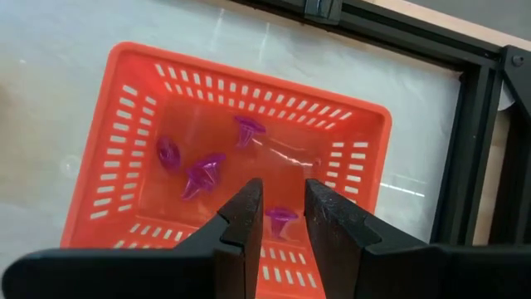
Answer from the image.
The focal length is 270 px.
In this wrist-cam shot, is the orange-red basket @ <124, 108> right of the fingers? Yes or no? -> No.
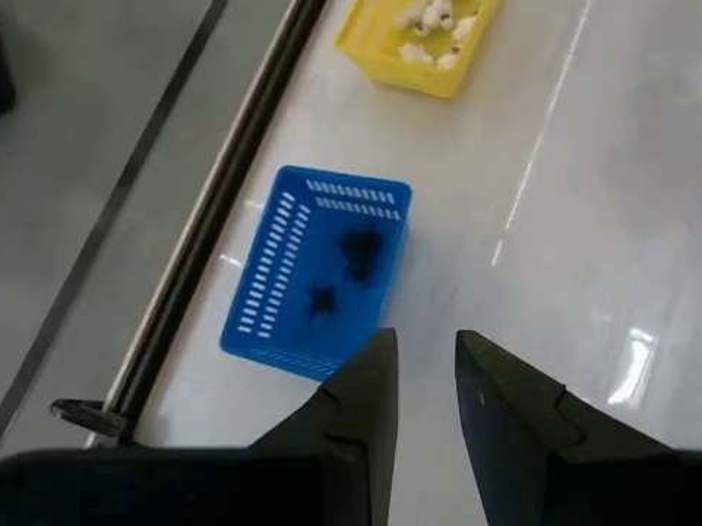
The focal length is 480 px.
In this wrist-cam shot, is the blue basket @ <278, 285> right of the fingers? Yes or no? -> No.
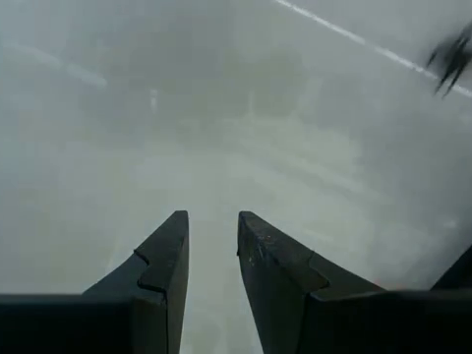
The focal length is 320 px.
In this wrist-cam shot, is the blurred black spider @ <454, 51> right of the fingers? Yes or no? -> Yes.
